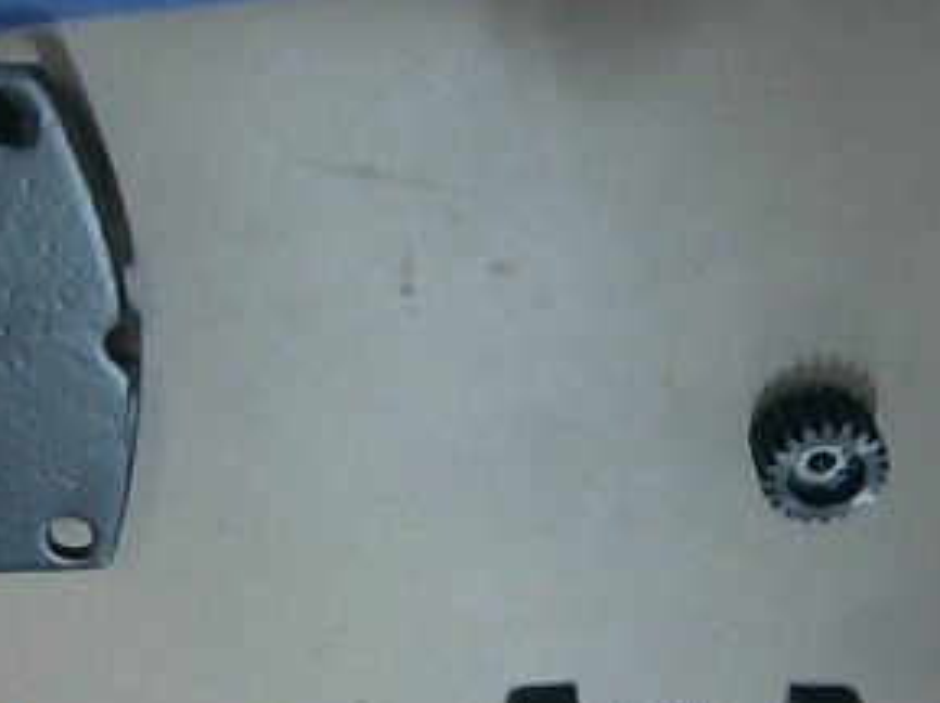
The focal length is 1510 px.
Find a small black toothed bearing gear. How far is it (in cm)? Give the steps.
Location: (821, 457)
Edge pixels: (755, 467), (878, 436)
Span in pixels = sqrt((878 - 755)^2 + (467 - 436)^2) = 127 px
True span: about 1.9 cm
Depth = focal length * true span / span in pixels = 1510 * 1.9 / 127 = 22.6 cm
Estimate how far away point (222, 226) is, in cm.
20.2
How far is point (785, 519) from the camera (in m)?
0.236
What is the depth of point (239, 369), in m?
0.214
